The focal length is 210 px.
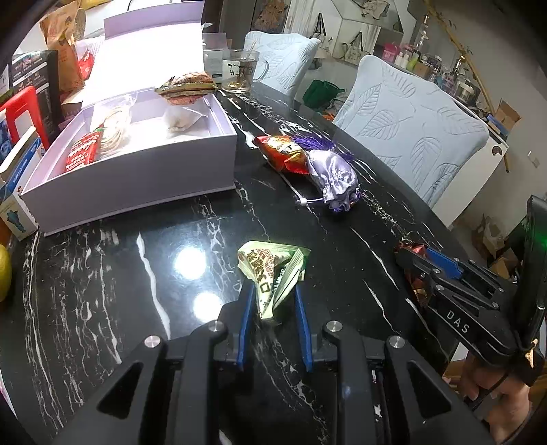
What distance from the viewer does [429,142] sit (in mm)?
399

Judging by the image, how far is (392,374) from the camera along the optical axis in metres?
0.05

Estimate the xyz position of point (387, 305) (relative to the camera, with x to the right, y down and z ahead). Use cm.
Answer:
(9.6, 6.1, 14.8)

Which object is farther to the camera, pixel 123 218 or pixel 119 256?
pixel 123 218

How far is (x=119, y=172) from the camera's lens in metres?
0.13

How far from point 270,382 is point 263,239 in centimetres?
10.7

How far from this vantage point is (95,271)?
0.12 metres

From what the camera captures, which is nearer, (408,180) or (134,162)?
(134,162)

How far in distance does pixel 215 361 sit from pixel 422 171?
0.59 m

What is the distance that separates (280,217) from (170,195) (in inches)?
4.05

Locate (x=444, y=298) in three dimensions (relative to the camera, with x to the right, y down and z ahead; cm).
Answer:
(10.7, 4.2, 9.3)

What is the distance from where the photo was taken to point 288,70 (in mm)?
562

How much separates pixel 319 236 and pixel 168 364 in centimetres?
15.2

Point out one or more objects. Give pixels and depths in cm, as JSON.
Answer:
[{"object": "crumpled green snack packet", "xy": [270, 270], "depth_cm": 11.8}, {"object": "open white box", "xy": [137, 178], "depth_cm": 14.3}, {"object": "red-orange snack bag", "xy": [280, 154], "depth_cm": 20.8}]

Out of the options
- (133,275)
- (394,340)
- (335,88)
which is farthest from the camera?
(335,88)

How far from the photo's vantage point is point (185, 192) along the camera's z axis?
0.18 meters

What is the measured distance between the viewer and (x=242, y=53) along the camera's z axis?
34.1cm

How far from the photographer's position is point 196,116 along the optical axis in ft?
0.76
